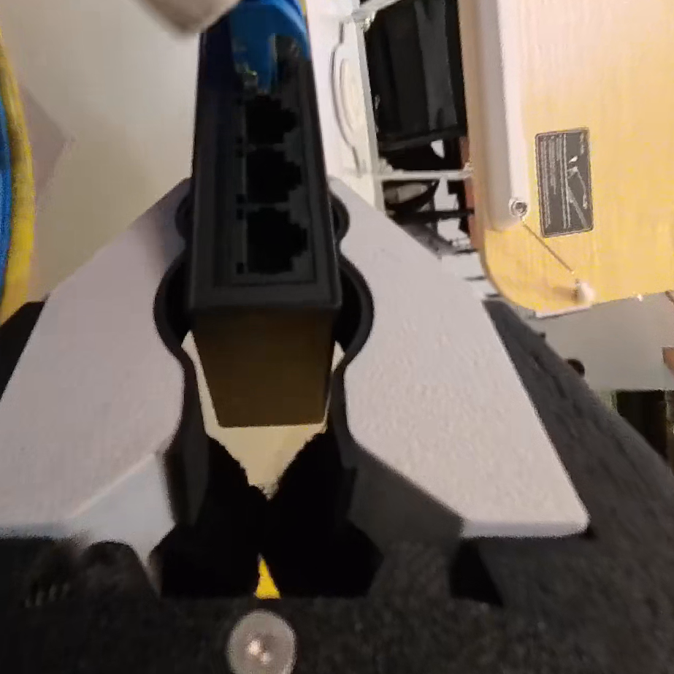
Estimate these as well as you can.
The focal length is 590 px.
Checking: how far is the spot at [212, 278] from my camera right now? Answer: 0.090 m
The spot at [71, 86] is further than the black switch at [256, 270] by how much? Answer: 0.068 m
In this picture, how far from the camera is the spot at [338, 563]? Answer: 0.153 m
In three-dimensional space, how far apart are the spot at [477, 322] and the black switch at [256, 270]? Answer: 0.036 m
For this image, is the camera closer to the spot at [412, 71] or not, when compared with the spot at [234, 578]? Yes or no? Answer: no
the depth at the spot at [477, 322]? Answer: 0.094 m
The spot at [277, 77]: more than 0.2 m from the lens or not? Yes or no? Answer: no
